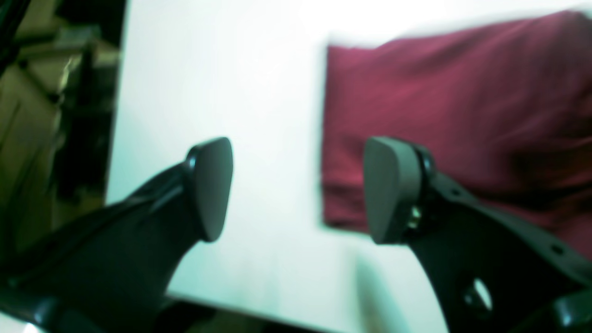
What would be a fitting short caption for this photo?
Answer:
Gripper above maroon fabric on a white surface
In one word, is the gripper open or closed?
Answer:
Open
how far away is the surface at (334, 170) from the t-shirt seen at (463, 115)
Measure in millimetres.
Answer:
100
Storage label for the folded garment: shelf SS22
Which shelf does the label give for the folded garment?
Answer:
The folded garment should go on shelf SS22.
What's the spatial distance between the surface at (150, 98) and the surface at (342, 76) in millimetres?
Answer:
213
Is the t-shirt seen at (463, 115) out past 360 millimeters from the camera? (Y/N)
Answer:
N
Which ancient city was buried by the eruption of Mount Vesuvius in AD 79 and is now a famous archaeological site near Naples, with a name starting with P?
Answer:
Pompeii
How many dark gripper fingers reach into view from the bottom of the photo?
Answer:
Two fingers
